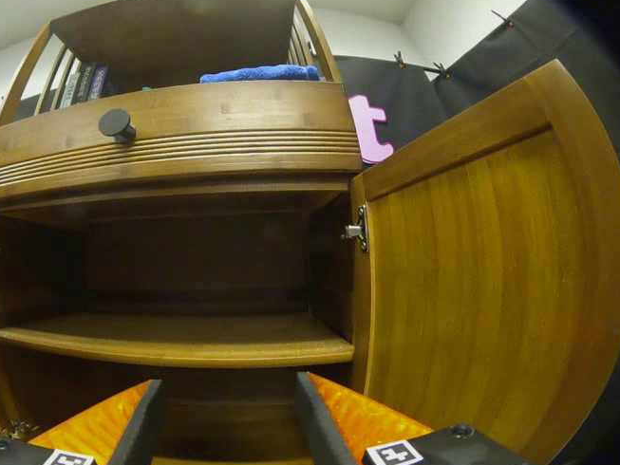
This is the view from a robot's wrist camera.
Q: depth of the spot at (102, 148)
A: about 306 millimeters
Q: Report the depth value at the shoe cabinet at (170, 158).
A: about 322 millimeters
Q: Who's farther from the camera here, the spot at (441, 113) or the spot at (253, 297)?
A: the spot at (441, 113)
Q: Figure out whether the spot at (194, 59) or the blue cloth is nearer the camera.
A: the blue cloth
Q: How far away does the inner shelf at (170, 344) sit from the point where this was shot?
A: about 365 millimeters
